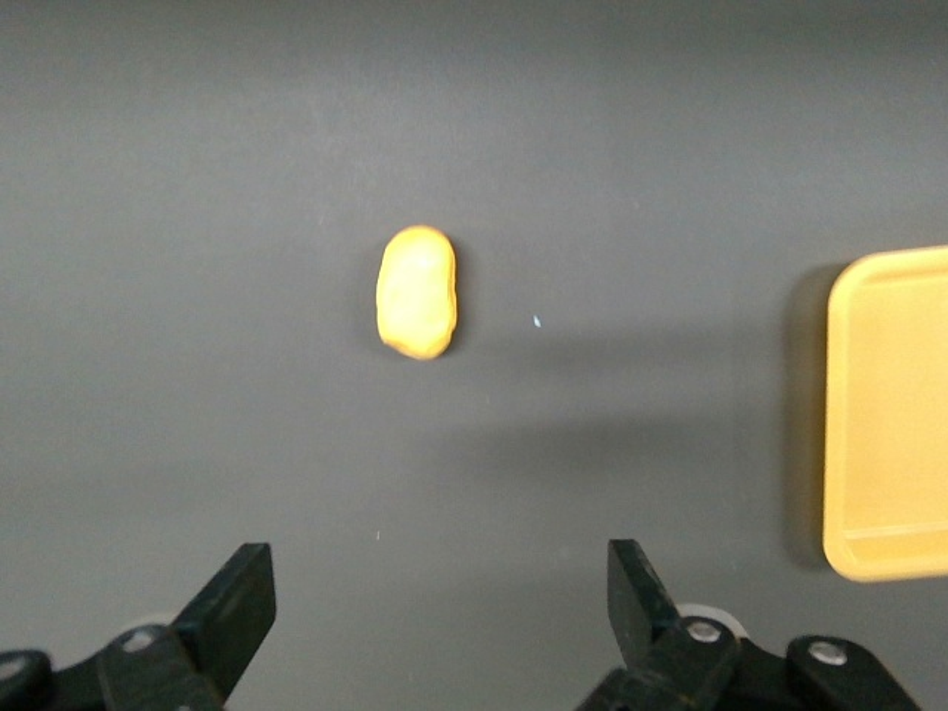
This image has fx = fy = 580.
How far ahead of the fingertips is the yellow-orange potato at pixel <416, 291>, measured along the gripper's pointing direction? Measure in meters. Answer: Approx. 0.246 meters.
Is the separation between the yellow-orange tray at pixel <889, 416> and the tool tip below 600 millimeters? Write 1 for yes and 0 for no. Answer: 1
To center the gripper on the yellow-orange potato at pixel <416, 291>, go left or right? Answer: My answer: left.
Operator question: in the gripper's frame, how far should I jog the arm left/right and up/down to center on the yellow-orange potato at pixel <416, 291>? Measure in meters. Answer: Go 0.033 meters left and 0.090 meters up.
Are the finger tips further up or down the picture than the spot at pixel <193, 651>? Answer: The finger tips are further up in the picture.
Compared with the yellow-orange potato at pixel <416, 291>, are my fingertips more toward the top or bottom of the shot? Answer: The fingertips are closer to the bottom edge than the yellow-orange potato at pixel <416, 291>.
